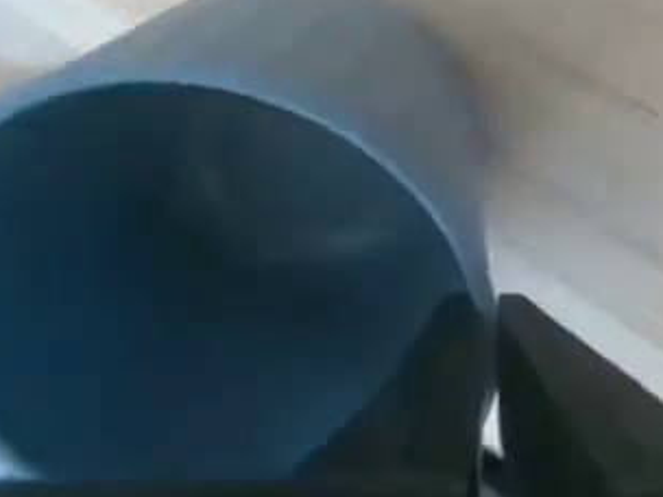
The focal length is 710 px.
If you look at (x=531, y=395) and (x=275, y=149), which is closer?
(x=531, y=395)

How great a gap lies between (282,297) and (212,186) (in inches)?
1.19

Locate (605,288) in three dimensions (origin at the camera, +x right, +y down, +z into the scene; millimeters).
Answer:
(67, 10, 168)

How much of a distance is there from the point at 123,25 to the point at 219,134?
7.5cm

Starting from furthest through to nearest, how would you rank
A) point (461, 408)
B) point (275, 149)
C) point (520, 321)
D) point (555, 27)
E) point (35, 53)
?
1. point (35, 53)
2. point (275, 149)
3. point (555, 27)
4. point (520, 321)
5. point (461, 408)

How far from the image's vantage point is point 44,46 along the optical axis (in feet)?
0.791

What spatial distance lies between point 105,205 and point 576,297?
4.36 inches

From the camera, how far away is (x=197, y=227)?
168 millimetres

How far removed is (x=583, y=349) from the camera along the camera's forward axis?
0.268ft

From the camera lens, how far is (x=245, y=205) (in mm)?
170

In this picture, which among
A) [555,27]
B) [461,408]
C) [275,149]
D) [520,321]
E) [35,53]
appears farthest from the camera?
[35,53]

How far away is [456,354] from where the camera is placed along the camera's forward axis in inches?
3.20

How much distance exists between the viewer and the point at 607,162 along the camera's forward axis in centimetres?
15.3

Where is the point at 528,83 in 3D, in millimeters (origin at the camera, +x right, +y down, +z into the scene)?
(44, -37, 155)

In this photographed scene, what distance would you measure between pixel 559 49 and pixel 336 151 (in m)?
0.055

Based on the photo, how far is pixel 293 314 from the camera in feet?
0.536

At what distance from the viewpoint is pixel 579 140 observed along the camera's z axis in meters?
0.154

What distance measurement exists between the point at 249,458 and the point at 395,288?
48 mm

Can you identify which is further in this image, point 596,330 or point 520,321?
point 596,330

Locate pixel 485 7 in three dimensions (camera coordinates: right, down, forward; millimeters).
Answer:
(34, -54, 152)

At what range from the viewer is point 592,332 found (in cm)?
17.5

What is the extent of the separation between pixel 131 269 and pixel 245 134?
0.038 meters
